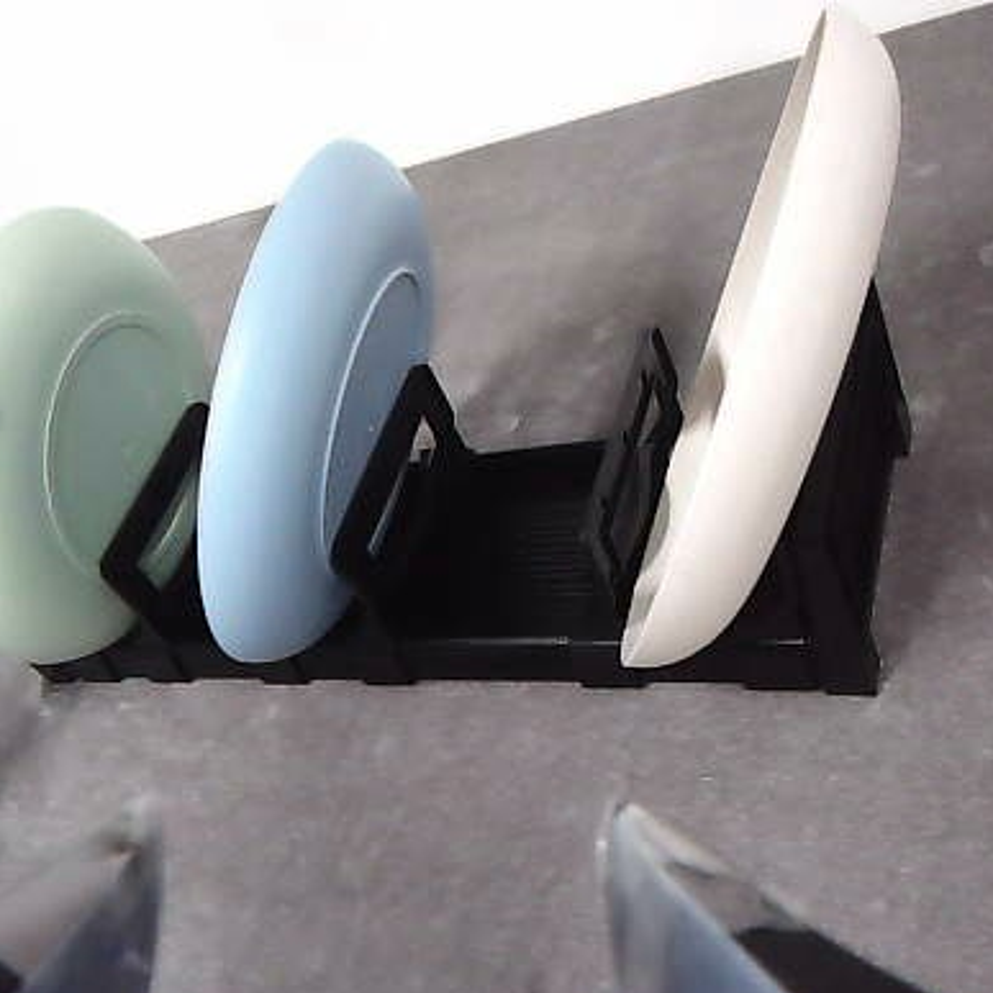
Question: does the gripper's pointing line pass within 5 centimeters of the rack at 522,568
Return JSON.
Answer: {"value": false}

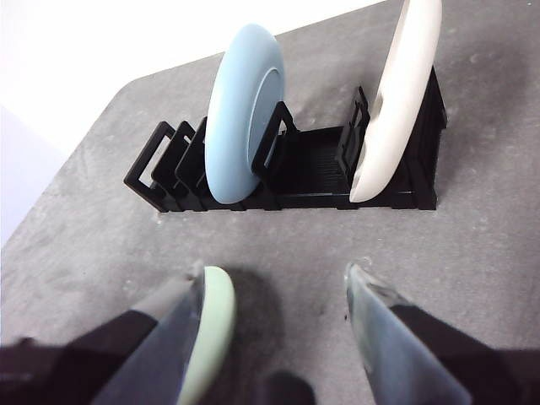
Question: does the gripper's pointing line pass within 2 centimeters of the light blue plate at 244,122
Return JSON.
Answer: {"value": false}

